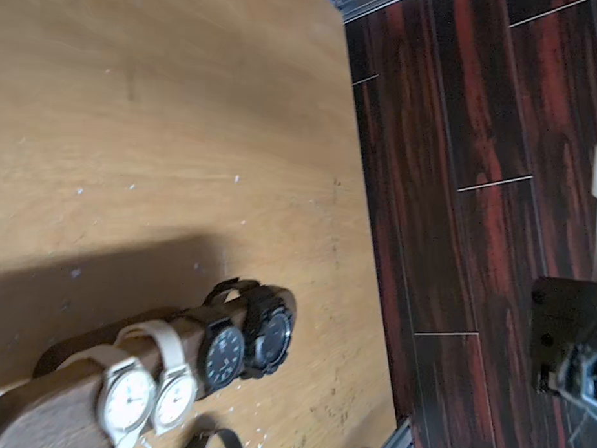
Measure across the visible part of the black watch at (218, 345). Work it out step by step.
Real size: about 5.2 cm
Edges: (211, 308), (227, 384)
Size in the image = sqrt((227 - 211)^2 + (384 - 308)^2) = 78 px
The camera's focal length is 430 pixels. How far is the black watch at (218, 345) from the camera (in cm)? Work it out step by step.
Distance from the camera = focal length * real size / size in the image = 430 * 5.2 / 78 = 28.7 cm
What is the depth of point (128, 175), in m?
0.36
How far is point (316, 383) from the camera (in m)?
0.56
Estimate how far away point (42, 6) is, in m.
0.32
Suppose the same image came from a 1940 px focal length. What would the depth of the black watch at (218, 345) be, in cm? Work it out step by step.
Distance from the camera = focal length * real size / size in the image = 1940 * 5.2 / 78 = 129.3 cm
